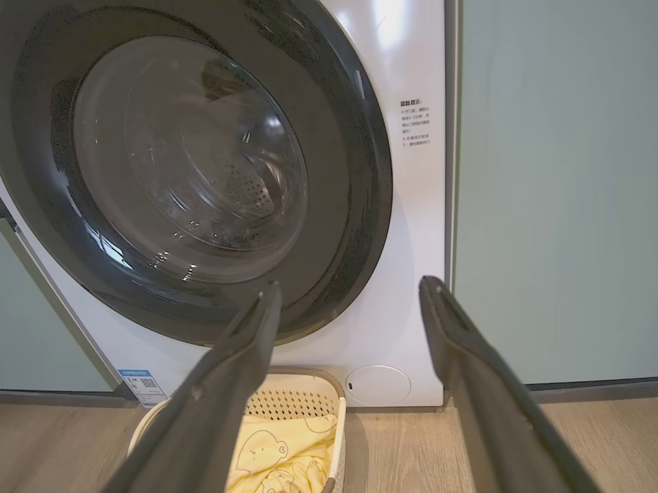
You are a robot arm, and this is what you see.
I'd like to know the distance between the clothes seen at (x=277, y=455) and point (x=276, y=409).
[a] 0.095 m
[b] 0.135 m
a
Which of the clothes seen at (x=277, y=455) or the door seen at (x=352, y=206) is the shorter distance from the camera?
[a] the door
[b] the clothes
a
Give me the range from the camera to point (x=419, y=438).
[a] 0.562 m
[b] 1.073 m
a
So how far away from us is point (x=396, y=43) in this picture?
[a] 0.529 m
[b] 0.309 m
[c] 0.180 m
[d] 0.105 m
b
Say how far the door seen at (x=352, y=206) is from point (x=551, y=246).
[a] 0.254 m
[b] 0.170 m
a
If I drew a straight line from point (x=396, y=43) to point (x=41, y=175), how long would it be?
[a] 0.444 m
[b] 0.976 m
a
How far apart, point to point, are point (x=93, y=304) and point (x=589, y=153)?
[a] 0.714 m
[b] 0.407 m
a
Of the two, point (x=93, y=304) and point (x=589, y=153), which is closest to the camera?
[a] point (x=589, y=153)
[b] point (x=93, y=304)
a
